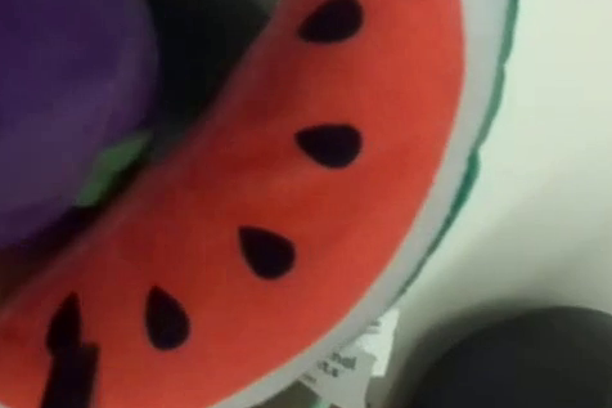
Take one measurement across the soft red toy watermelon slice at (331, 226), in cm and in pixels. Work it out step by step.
Physical size ≈ 4.7 cm
Edges: (200, 120), (406, 287)
Size in the image = √((406 - 200)² + (287 - 120)²) = 265 px
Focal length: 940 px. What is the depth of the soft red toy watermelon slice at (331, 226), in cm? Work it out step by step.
Distance from the camera = focal length · physical size / size in the image = 940 · 4.7 / 265 = 16.7 cm
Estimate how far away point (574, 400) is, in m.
0.272
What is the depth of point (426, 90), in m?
0.150
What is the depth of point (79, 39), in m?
0.160
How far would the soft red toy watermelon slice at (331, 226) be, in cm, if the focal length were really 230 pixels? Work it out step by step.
Distance from the camera = focal length · physical size / size in the image = 230 · 4.7 / 265 = 4.1 cm
